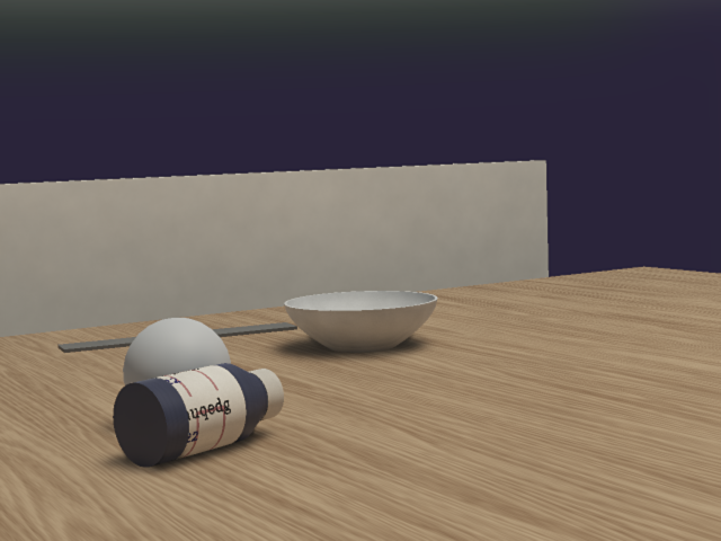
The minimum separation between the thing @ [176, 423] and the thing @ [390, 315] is 23.0 cm.
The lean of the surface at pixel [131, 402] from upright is 0°.
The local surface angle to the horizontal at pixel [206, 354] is 65°.
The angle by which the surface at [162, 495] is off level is 0°.
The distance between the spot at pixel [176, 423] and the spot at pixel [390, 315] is 34.2 cm.
